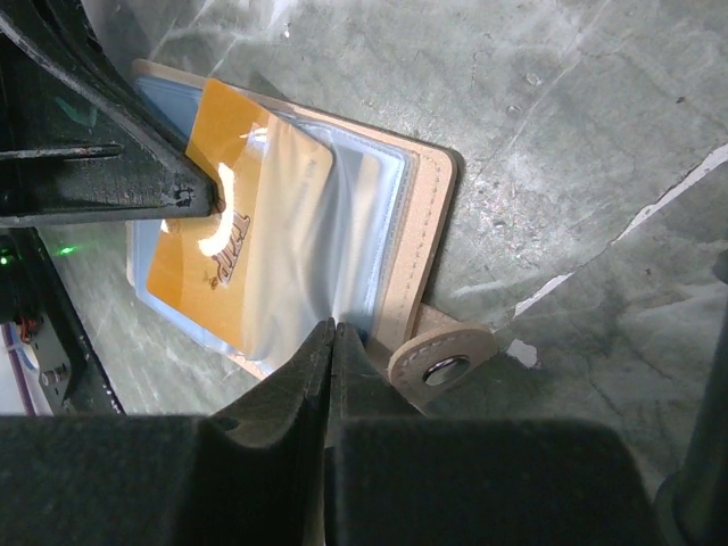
range to the spot at pixel (308,190) ... 14.7 centimetres
range to the spot at pixel (379,225) ... 13.5 centimetres
range to the spot at pixel (681,59) ... 8.8 centimetres
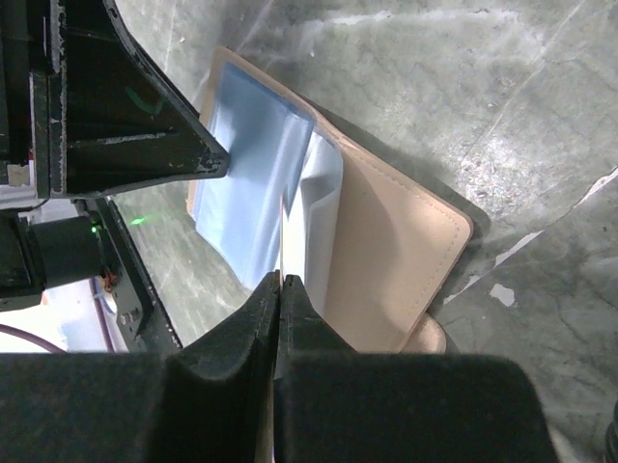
range to the spot at pixel (266,54) ... 18.8 centimetres
range to the spot at pixel (506,222) ... 12.4 centimetres
range to the spot at pixel (183,285) ... 31.1 centimetres
